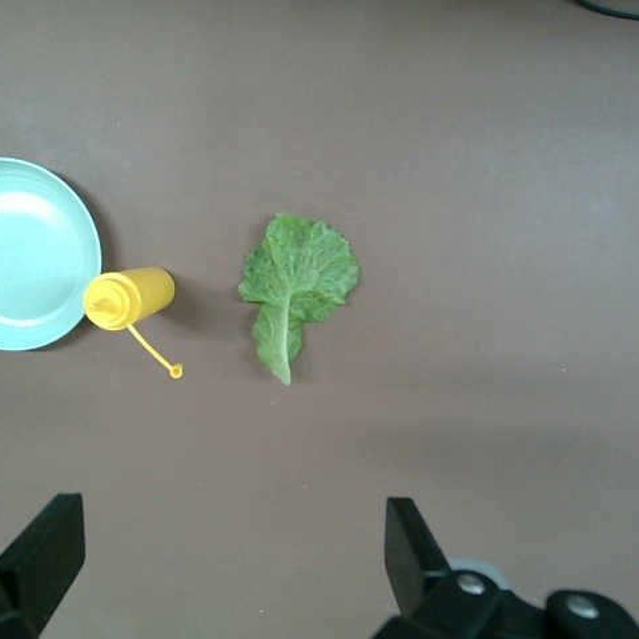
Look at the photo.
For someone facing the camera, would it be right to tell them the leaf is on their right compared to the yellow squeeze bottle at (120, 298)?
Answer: no
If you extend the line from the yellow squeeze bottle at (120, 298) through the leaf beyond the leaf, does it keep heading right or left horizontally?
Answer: right
